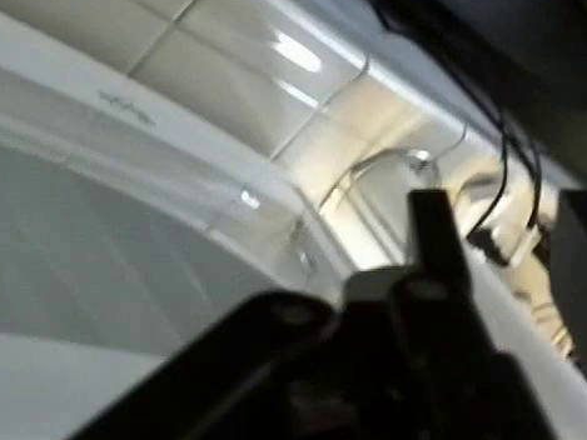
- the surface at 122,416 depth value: 103 mm
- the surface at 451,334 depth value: 115 mm
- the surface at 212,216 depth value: 616 mm
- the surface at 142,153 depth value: 556 mm
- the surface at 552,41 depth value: 1204 mm
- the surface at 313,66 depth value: 629 mm
